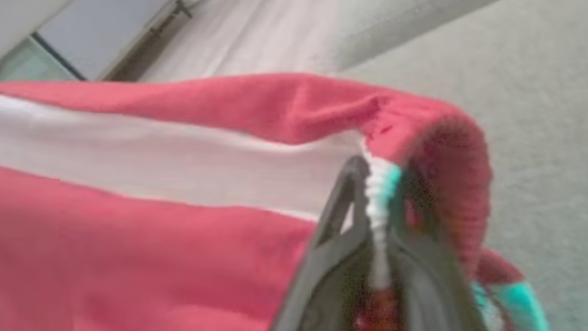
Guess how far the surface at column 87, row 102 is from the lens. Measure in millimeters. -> About 157 millimeters
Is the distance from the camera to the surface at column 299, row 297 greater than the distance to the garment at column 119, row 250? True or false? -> False
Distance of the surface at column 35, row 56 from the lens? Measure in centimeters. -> About 222.6 centimeters
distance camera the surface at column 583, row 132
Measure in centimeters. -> About 15.8 centimeters
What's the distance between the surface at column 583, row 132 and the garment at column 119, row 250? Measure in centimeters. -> About 15.7 centimeters
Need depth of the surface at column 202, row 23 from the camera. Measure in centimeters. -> About 276.6 centimeters
